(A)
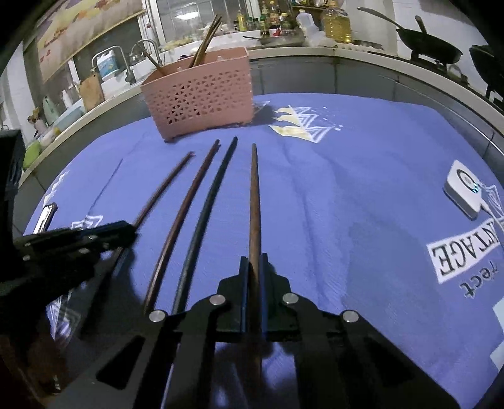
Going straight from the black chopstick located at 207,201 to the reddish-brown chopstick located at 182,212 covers 2.6 cm.
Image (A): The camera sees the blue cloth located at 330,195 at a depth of 15.5 cm.
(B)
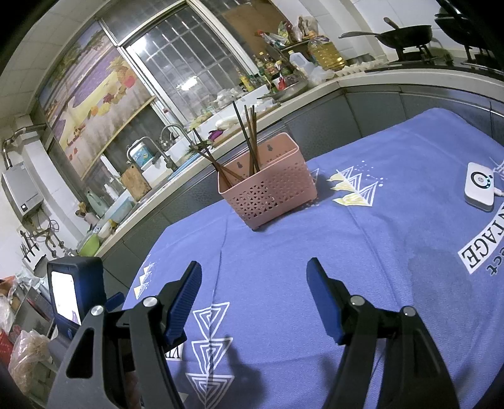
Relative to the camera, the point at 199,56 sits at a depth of 115.2 cm.
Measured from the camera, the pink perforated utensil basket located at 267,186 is 34.2 cm away.
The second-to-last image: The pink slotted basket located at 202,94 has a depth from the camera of 22.7 cm.
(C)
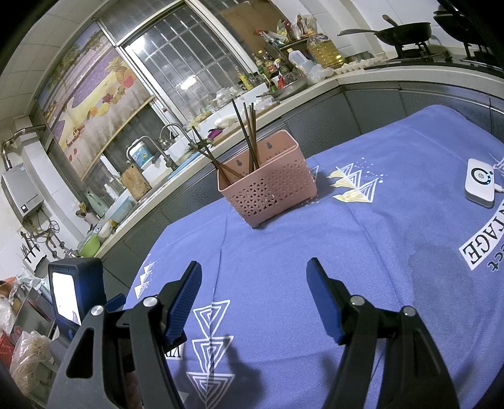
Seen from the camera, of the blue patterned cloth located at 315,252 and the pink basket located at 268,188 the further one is the pink basket.
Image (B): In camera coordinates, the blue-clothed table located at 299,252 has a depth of 29.2 cm.
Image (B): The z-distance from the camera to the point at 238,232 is 41.9 cm.
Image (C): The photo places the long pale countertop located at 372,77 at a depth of 50.1 cm.
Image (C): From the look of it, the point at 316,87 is 74.7 cm from the camera.
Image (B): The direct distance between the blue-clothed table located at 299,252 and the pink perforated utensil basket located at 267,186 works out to 12.9 cm.
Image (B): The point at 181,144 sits 127.7 cm from the camera.
